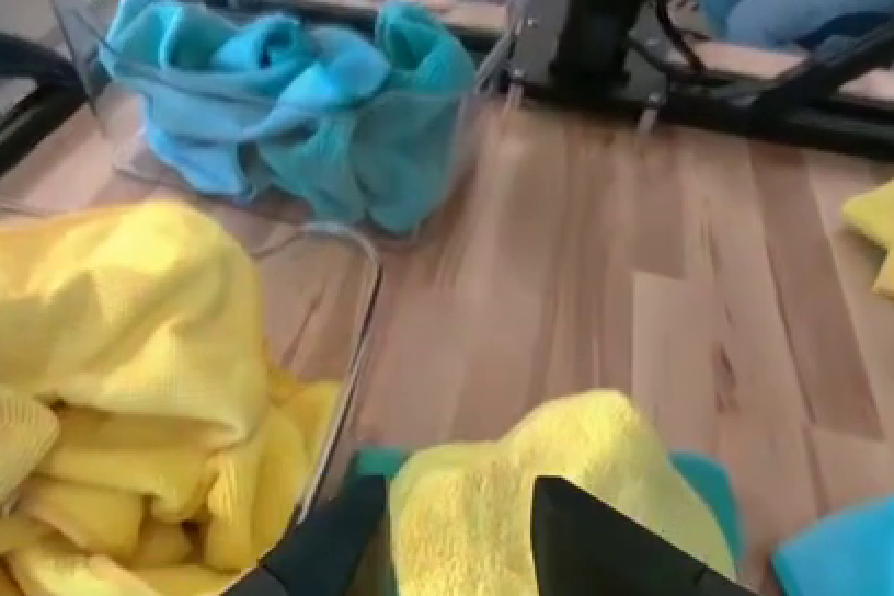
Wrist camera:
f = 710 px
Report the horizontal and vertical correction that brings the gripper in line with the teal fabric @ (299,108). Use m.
left by 0.070 m, up by 0.069 m
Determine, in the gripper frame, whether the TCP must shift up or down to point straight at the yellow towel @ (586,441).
down
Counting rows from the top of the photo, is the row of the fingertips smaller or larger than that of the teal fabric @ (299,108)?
larger
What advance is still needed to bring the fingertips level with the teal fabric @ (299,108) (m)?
~0.328 m
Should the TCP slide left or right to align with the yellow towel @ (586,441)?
right
